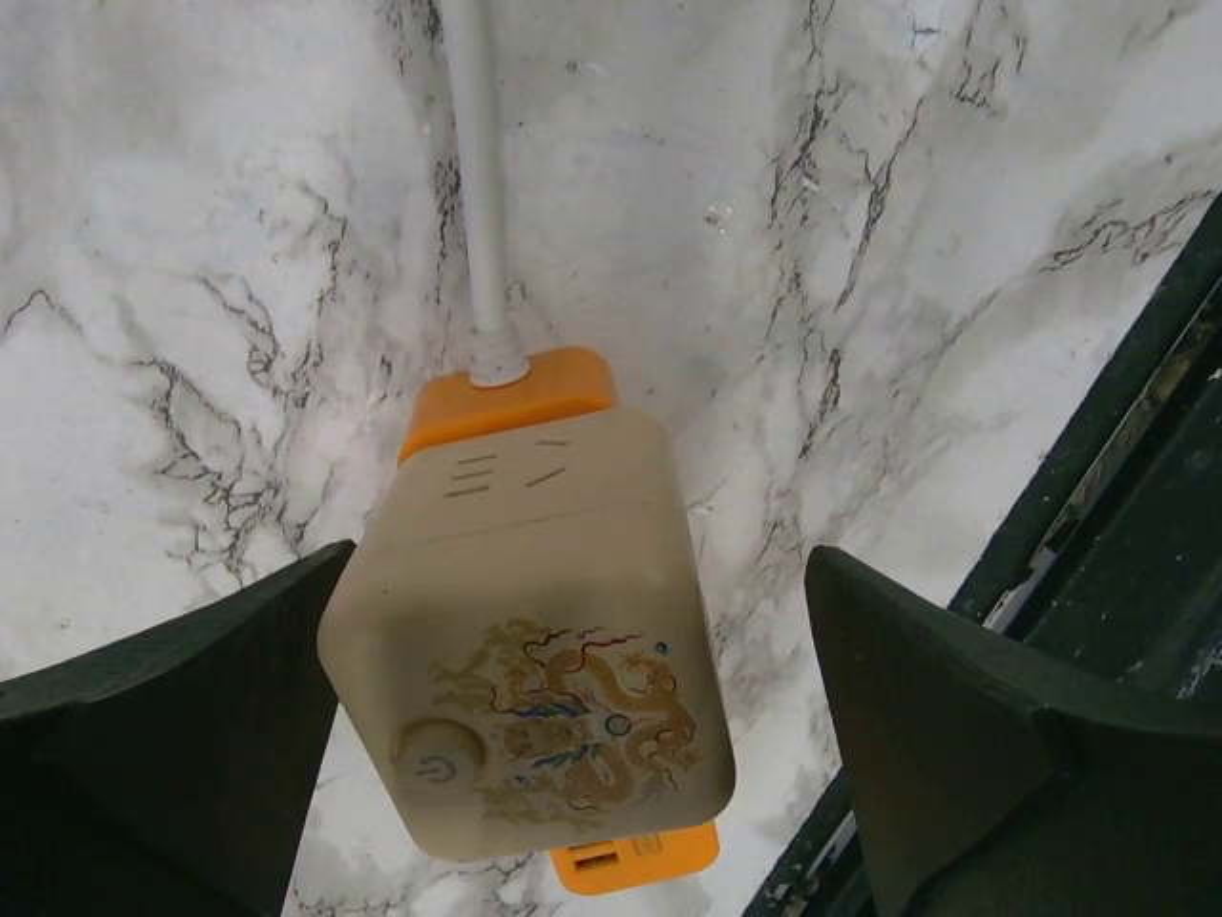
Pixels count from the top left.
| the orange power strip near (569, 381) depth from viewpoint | 160 mm |
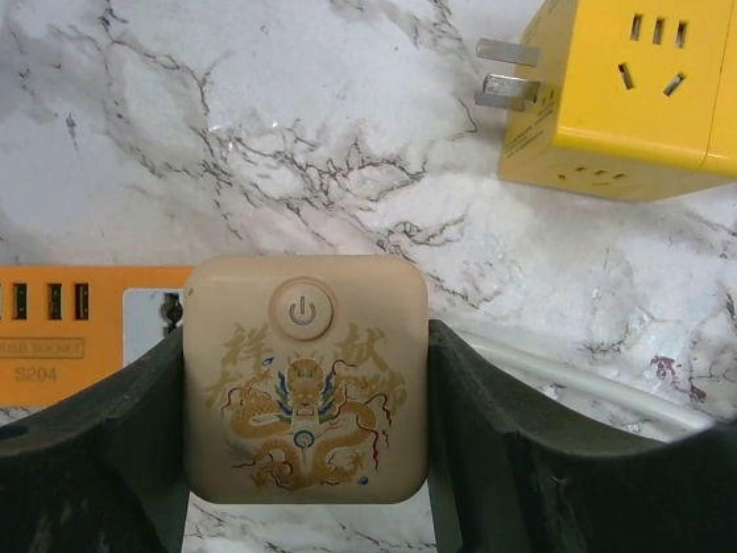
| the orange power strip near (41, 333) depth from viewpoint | 176 mm |
